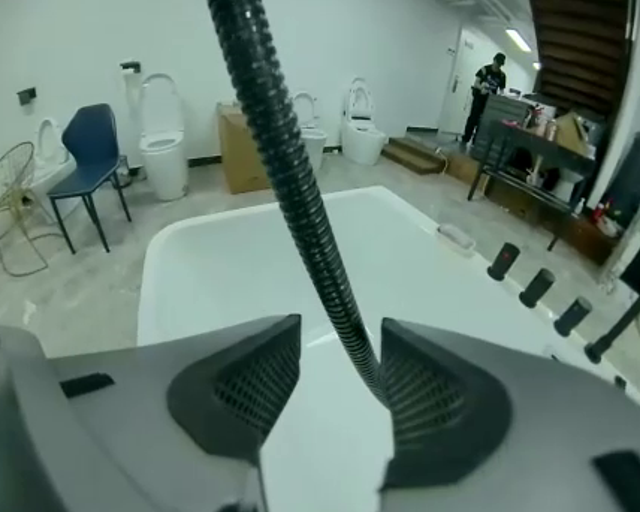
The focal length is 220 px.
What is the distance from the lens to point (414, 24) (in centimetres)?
186.5

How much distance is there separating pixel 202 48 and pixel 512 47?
6059 millimetres

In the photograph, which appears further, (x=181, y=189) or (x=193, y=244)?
(x=181, y=189)

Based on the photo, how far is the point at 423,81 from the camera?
8.323 feet

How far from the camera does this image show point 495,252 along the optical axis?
1390 millimetres

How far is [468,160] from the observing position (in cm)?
217.4

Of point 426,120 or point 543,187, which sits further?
point 426,120

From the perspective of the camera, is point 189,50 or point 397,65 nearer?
point 189,50

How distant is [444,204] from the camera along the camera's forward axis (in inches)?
73.92

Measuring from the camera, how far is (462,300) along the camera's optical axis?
0.485m

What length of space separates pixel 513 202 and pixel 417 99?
2.142 meters

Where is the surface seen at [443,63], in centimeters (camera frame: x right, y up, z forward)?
(193.5, 298.5, 243.4)

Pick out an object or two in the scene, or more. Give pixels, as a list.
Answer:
- hose (262,119)

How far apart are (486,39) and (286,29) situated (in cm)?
397.1

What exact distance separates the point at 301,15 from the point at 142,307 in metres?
2.656

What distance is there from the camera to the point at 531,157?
1632mm

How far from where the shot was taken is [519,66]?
2.923 metres

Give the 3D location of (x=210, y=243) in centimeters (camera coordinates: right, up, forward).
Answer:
(-28.3, 2.6, 55.9)
